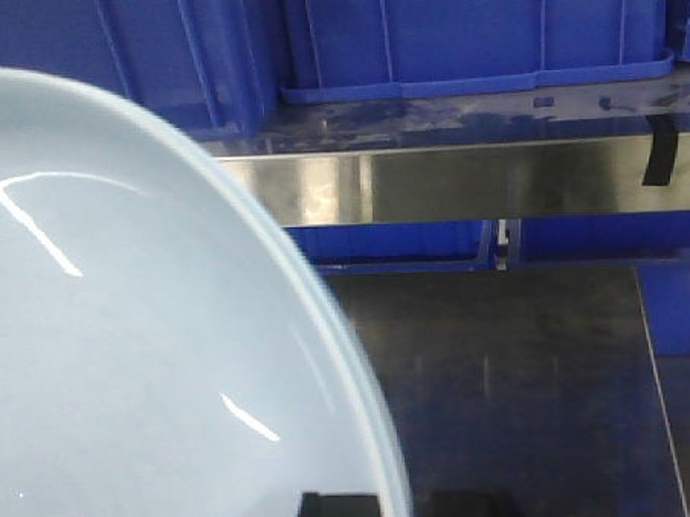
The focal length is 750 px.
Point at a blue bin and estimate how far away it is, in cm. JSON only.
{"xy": [359, 49], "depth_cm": 68.9}
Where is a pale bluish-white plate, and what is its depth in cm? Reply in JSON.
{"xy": [142, 377], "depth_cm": 14.9}
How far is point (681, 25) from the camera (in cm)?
66.0
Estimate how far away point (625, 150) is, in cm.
52.0
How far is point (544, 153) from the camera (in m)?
0.528
